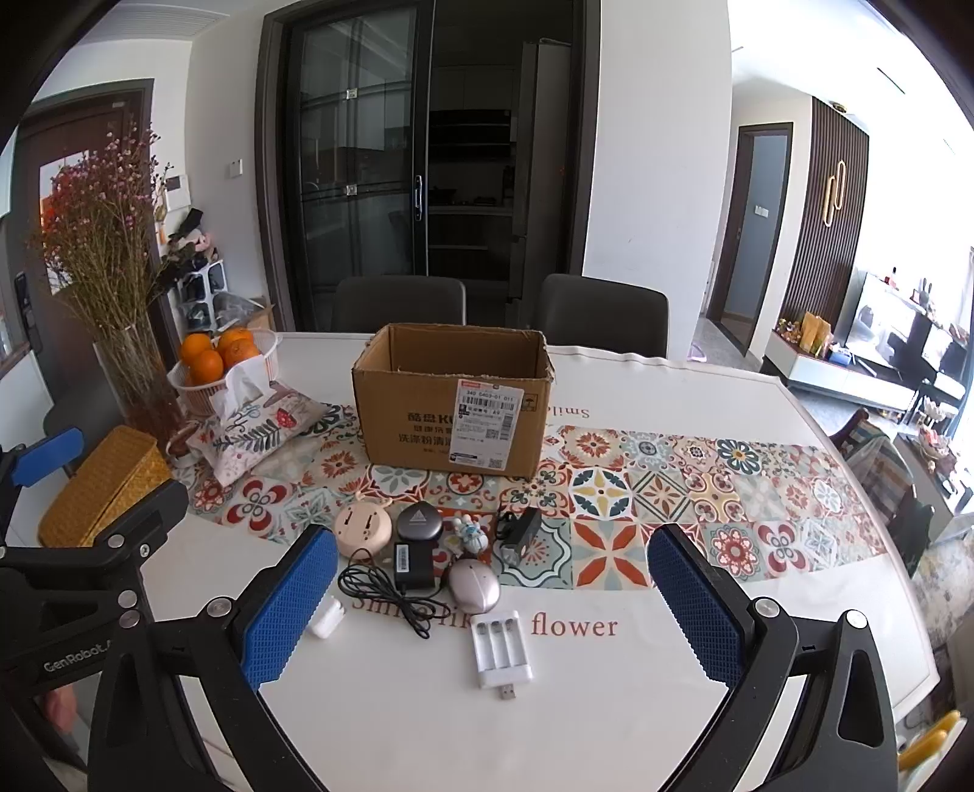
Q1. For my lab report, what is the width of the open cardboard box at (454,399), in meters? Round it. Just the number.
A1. 0.24

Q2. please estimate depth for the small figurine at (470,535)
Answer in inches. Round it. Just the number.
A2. 16

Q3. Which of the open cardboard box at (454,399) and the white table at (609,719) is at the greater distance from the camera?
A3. open cardboard box

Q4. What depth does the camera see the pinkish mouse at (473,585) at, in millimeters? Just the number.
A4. 348

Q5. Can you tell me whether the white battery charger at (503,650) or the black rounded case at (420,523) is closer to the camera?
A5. white battery charger

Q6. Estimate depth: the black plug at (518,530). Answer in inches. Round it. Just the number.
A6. 16

